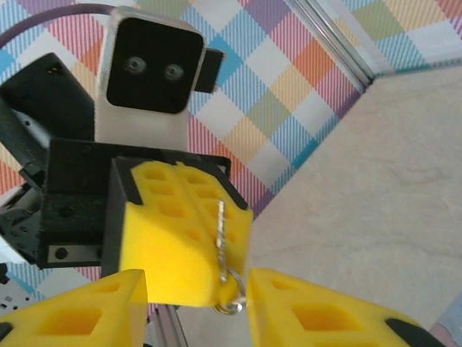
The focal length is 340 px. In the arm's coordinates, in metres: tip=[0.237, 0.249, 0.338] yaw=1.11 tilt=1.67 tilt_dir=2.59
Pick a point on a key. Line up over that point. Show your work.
Key: at (221, 236)
Where the gripper would land: (221, 307)
Gap right in the picture ≈ 0.010 m
Gap up in the picture ≈ 0.016 m
Picture right, in the arm's axes = (cos(yaw), sin(yaw)) = (cos(1.11), sin(1.11)) = (0.445, 0.896)
Picture up, in the arm's axes = (-sin(yaw), cos(yaw)) = (-0.896, 0.445)
Move = gap right * picture right + gap up * picture up = 0.010 * (0.445, 0.896) + 0.016 * (-0.896, 0.445) = (-0.010, 0.016) m
Goal = tip + move = (0.237, 0.249) + (-0.010, 0.016) = (0.227, 0.265) m
Distance to move = sqrt((-0.010)^2 + 0.016^2) = 0.019 m
Lined up already (within 0.02 m)? 0.019 < 0.02, so yes
